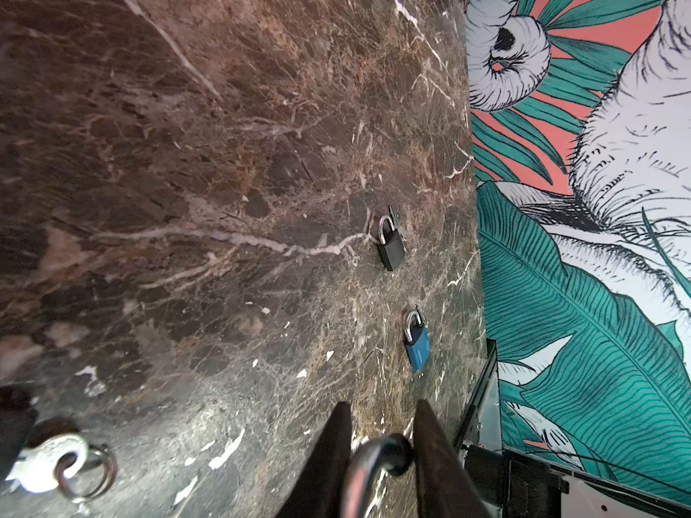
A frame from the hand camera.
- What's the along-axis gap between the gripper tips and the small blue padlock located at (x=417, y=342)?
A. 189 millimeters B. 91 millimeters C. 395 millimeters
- A
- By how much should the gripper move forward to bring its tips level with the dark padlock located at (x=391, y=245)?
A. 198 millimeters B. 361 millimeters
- A
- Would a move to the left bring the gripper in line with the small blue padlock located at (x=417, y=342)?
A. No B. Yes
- A
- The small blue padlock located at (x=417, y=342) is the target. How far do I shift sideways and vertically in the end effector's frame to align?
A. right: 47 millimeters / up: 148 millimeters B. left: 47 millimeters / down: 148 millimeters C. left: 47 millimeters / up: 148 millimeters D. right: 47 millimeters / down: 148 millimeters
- D
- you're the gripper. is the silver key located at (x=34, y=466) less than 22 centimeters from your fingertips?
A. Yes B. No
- A
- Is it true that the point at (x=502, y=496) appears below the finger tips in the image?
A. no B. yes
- B
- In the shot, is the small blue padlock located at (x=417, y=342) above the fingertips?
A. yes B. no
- A
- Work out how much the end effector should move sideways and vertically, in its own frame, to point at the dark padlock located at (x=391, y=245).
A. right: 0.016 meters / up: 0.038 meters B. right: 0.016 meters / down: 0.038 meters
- B
